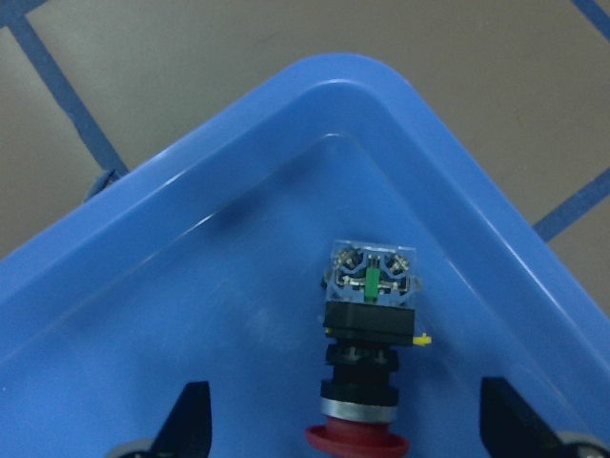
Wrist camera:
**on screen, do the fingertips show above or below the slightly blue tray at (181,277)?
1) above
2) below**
2

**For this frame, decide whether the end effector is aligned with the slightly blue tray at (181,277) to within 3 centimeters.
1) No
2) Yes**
1

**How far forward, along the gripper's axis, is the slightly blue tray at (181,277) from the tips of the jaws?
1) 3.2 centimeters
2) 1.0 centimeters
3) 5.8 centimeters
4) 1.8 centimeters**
1

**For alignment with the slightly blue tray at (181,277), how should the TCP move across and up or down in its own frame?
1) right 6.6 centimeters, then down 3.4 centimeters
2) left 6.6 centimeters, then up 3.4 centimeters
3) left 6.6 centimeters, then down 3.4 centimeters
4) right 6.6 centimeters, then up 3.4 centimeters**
2

